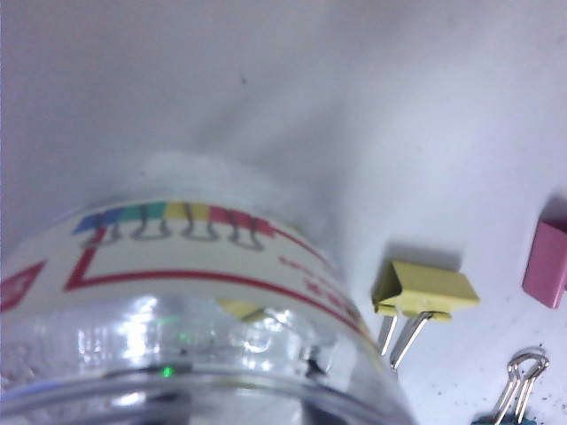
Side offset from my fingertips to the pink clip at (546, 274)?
right: 8.8 cm

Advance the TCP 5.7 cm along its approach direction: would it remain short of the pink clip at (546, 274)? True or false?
false

